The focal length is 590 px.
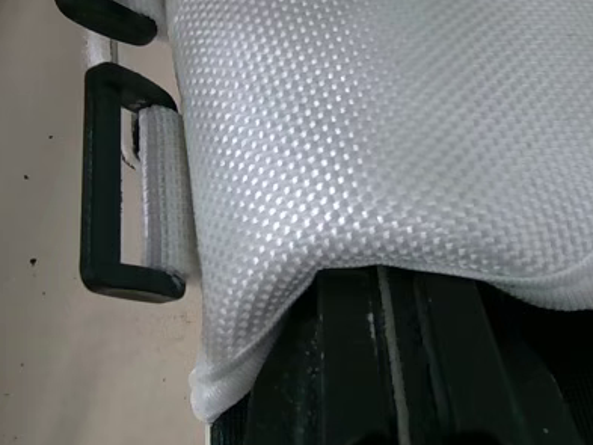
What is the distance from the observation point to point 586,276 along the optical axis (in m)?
0.068

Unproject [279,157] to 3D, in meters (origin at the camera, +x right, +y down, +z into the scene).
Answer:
(-0.002, -0.008, 0.072)

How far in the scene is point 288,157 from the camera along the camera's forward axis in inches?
2.79

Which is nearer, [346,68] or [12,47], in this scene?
[346,68]

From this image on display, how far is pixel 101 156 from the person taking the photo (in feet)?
0.272

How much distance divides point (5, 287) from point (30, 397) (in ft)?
0.096

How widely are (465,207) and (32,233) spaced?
0.116 meters

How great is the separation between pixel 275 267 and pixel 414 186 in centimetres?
1.8

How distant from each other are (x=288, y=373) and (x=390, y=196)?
0.071 feet

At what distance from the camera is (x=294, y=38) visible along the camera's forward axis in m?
0.080

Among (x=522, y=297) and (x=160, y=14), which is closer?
(x=522, y=297)

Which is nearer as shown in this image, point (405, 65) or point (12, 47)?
point (405, 65)

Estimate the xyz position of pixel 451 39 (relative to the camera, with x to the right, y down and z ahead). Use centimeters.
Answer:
(2.1, -2.5, 7.8)

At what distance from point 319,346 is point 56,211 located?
108 mm

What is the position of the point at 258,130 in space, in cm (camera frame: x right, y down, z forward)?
(-0.5, -1.2, 7.5)

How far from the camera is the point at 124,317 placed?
0.130m

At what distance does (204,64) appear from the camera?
0.085 meters

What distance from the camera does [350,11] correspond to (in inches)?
3.18

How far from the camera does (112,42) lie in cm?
9.9

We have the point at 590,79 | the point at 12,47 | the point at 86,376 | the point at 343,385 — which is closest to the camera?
the point at 343,385

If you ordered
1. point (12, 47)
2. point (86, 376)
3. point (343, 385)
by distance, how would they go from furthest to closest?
point (12, 47)
point (86, 376)
point (343, 385)

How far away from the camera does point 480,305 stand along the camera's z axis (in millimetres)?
64
